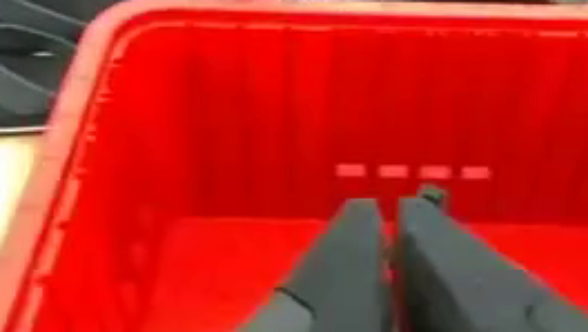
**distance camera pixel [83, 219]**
0.376 m

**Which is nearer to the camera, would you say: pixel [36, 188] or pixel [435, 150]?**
pixel [36, 188]

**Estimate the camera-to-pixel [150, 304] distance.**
0.540 m

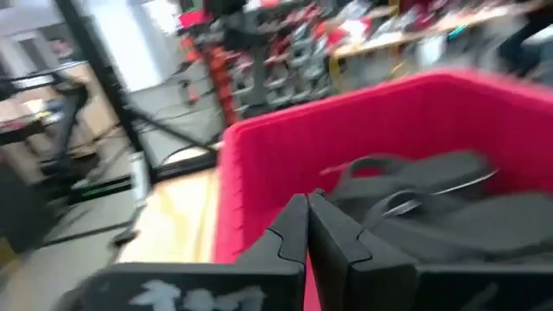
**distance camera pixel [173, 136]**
0.768 m

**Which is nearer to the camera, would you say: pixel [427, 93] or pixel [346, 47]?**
pixel [427, 93]

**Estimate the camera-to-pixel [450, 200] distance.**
0.345 m

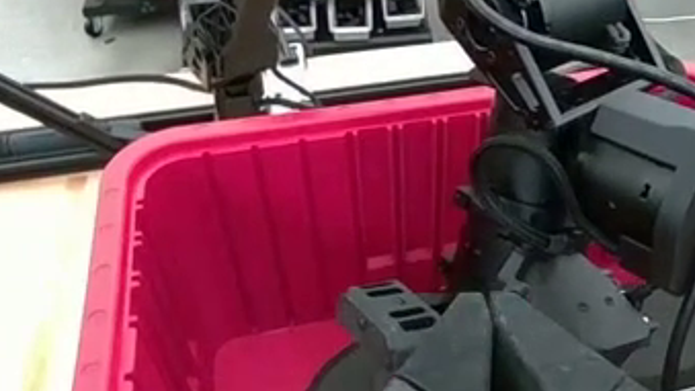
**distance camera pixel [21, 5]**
3.022 m

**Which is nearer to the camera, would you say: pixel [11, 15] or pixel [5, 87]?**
pixel [5, 87]

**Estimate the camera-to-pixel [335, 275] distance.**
0.538 m

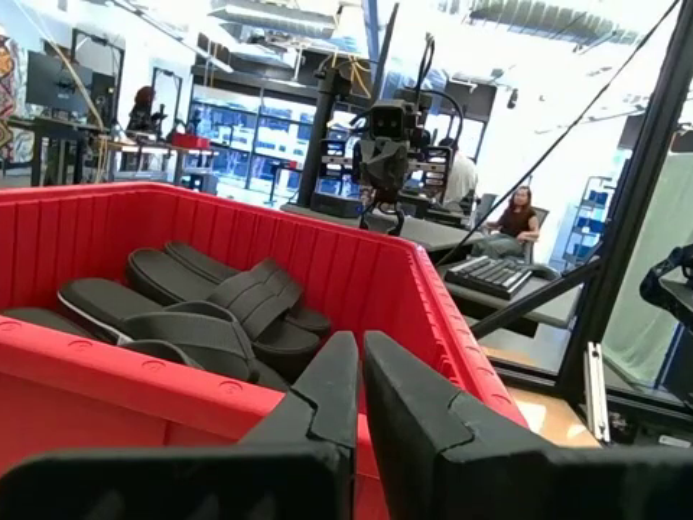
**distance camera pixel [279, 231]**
0.690 m

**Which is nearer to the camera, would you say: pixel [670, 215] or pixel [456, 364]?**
pixel [456, 364]

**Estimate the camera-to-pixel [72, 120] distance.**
4.475 m

